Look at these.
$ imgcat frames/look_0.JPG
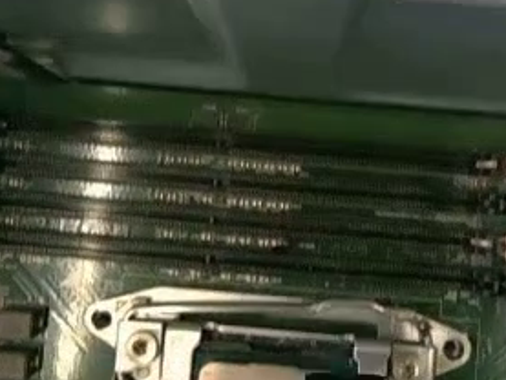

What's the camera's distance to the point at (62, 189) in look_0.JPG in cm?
I'd say 19.8 centimetres.

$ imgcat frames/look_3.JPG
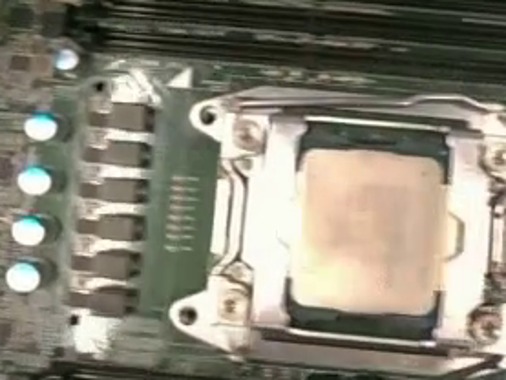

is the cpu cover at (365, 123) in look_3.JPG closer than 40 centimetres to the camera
yes

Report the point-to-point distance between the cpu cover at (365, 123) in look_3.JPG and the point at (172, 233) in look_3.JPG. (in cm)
Best guess: 6.2 centimetres.

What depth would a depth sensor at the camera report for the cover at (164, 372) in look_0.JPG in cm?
19.2 centimetres.

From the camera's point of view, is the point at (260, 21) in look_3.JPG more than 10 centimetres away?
yes

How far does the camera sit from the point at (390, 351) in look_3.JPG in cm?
I'd estimate 19.9 centimetres.

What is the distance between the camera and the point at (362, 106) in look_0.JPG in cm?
Maybe 19.4 centimetres.

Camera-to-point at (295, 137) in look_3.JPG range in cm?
Maybe 19.8 centimetres.

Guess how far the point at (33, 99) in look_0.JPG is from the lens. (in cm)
Its depth is about 19.9 centimetres.

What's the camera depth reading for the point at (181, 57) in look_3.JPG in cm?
Estimated at 20.6 centimetres.

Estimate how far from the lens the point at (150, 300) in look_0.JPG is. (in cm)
19.8 centimetres from the camera.

